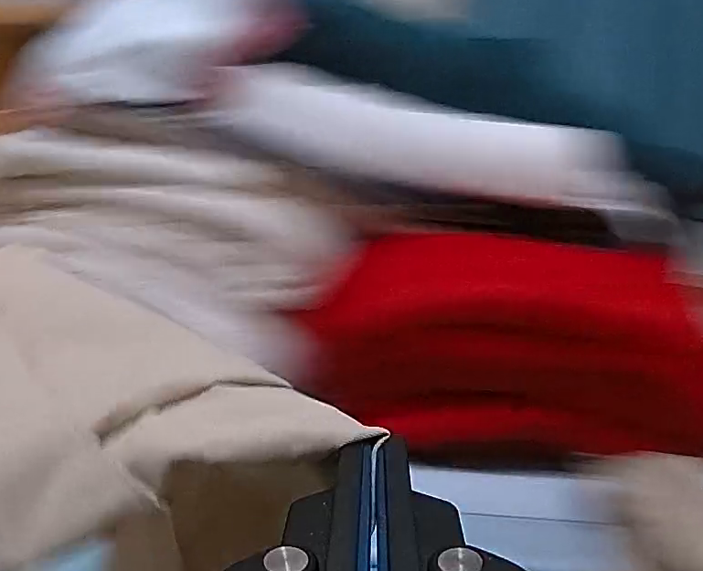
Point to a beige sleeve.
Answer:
(87, 405)

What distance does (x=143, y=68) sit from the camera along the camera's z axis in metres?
0.705

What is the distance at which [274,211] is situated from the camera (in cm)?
70.0

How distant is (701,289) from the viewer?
3.390ft

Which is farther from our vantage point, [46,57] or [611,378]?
[46,57]

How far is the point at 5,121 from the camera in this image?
2.527ft

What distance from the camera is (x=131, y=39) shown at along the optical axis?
28.44 inches

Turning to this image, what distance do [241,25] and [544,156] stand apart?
44.4 centimetres

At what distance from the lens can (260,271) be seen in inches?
27.68

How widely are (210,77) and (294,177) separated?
0.187m

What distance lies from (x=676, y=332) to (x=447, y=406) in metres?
0.288

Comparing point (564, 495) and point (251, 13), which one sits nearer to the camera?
point (564, 495)

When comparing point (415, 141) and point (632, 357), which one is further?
point (415, 141)

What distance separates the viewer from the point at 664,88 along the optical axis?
120.2 centimetres

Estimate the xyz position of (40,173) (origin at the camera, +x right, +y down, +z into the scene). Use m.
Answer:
(-0.465, -0.170, 0.741)

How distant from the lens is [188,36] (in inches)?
27.50

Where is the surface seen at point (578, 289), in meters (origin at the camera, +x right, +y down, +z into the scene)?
(0.247, 0.003, 0.581)

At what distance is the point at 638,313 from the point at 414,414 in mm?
288
